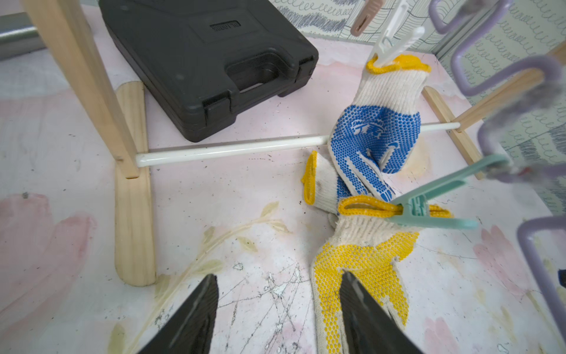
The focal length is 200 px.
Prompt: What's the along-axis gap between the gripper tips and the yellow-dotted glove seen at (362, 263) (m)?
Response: 0.087 metres along the approach axis.

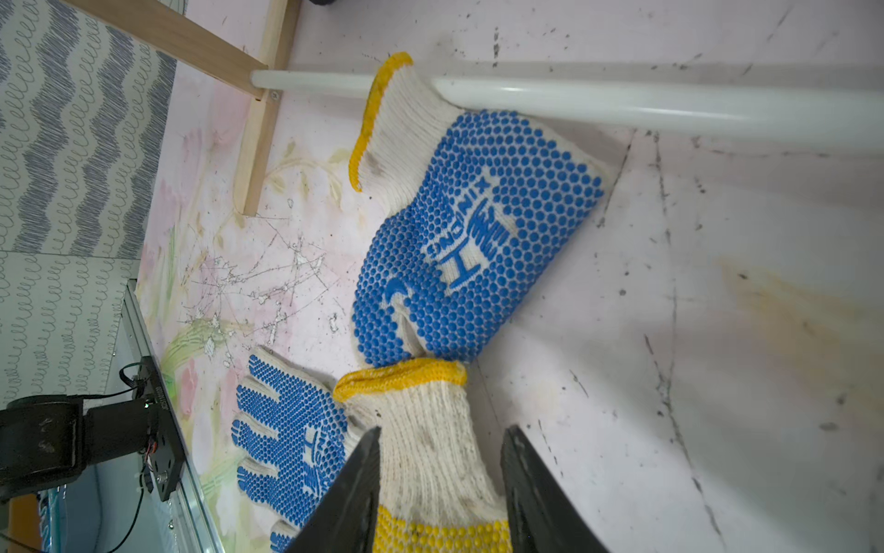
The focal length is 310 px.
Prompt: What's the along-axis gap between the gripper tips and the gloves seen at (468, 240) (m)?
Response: 0.067 metres along the approach axis.

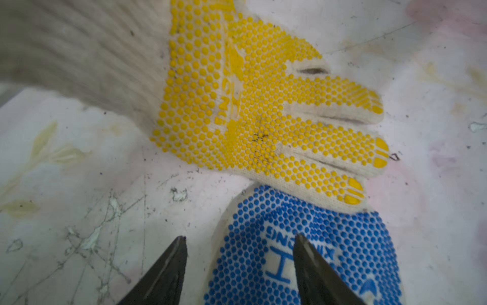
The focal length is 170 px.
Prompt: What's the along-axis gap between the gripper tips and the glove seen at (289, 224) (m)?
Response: 0.020 metres along the approach axis.

